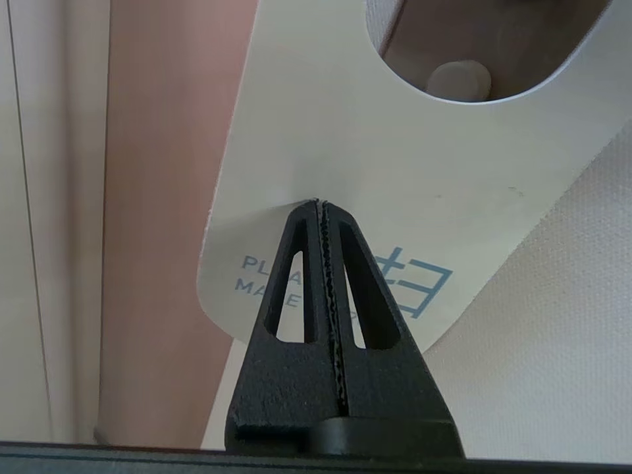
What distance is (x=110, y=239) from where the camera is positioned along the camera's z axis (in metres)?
0.568

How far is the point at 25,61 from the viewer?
0.348 meters

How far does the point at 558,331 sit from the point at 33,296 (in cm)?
54.9

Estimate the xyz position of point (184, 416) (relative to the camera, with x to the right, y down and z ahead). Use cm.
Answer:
(-18.7, 25.5, 58.2)

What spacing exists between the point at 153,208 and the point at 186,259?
0.074m

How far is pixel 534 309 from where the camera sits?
154 mm

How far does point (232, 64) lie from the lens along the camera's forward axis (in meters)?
0.329

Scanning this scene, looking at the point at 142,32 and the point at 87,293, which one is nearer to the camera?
the point at 142,32

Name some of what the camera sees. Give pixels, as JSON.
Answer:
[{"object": "sign", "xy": [316, 151]}]

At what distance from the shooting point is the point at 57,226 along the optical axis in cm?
46.5

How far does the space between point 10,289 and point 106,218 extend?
150mm

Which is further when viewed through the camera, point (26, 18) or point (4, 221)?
point (4, 221)

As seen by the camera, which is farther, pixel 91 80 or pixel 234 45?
pixel 91 80

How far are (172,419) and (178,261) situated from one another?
0.950 ft

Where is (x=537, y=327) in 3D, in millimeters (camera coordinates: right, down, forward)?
(78, 32, 156)

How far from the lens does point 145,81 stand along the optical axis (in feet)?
1.346

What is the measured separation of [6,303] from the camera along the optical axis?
1.518 feet

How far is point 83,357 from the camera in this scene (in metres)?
0.654
